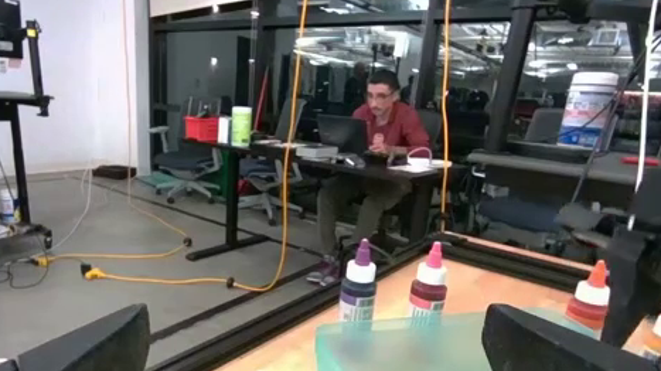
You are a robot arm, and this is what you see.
**On which side, left or right, of the fingers is the purple-capped bottle at (358, 282)?**
right

**how far forward along the gripper's axis is the purple-capped bottle at (358, 282) relative to the finger tips
Answer in centimetres. Round it. Number only.**
31

